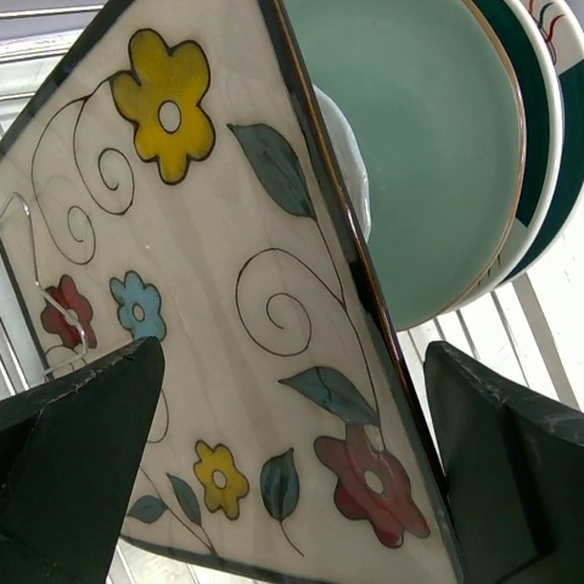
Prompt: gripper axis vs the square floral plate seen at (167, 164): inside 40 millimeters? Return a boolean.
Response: false

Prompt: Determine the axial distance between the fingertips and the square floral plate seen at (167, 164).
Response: 63 millimeters

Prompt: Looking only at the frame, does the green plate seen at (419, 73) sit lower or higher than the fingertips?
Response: higher

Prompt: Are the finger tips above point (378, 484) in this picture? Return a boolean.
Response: true

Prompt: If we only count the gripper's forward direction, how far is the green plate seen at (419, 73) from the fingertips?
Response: 146 millimeters

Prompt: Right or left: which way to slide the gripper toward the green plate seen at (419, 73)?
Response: right

